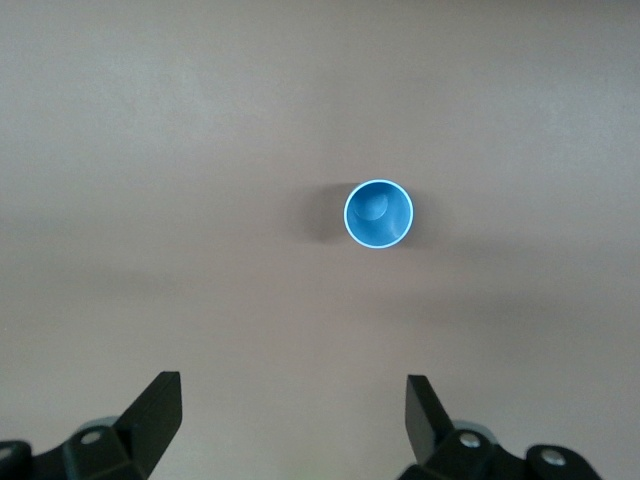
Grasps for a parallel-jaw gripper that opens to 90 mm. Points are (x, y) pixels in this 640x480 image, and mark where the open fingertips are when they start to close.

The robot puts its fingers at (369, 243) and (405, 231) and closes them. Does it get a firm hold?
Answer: No

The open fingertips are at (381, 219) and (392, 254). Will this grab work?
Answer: Yes

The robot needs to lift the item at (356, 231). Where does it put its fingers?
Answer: [[343, 233], [415, 219]]

